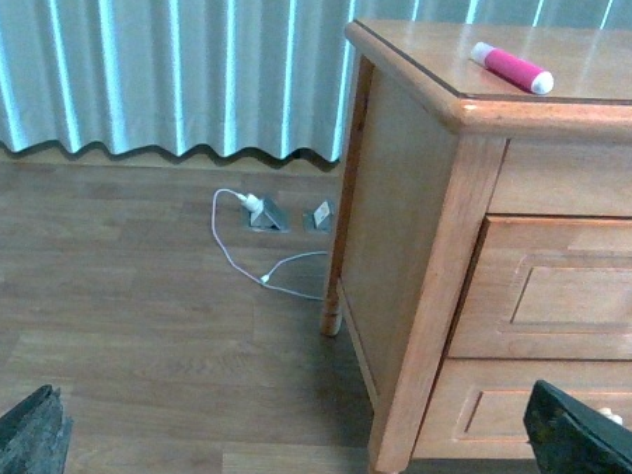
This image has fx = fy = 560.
Looking at this frame, how far are the fingertips from the marker?
A) 208 mm
B) 428 mm
C) 883 mm
B
